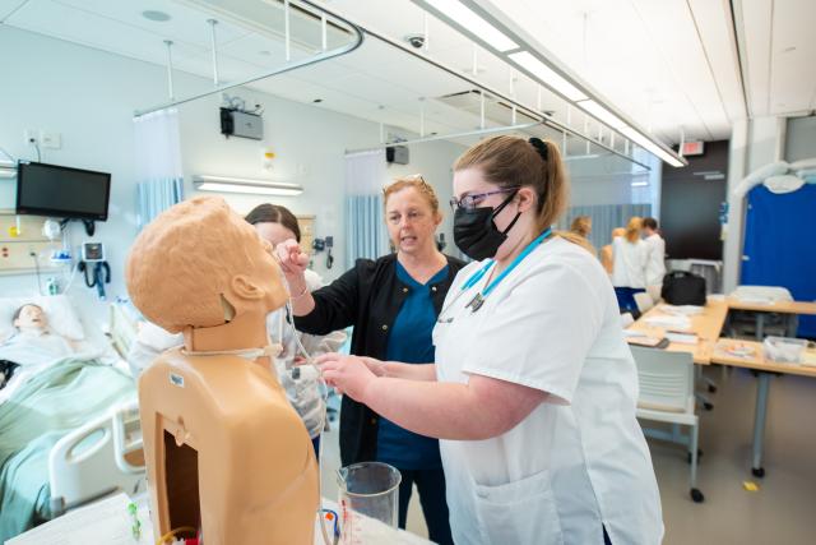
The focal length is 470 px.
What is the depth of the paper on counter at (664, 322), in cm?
357.6
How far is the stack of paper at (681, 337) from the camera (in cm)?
304.5
